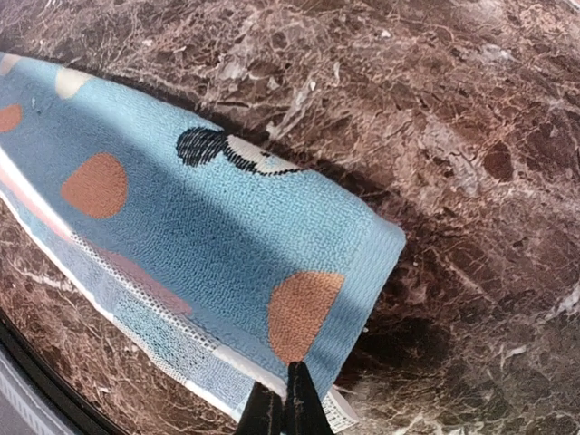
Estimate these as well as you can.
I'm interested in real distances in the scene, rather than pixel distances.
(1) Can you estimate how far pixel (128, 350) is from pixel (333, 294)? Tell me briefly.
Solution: Around 5.2 in, point to point.
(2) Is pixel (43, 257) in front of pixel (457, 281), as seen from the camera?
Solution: nope
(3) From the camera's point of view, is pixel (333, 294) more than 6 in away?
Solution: nope
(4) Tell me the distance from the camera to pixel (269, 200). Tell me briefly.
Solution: Maybe 5.0 in.
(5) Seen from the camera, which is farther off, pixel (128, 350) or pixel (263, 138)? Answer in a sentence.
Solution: The farther one is pixel (128, 350).
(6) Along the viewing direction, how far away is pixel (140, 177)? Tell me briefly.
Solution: Roughly 5.8 in.
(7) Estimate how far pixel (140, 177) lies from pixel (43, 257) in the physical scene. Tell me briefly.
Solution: 5.0 in or so.
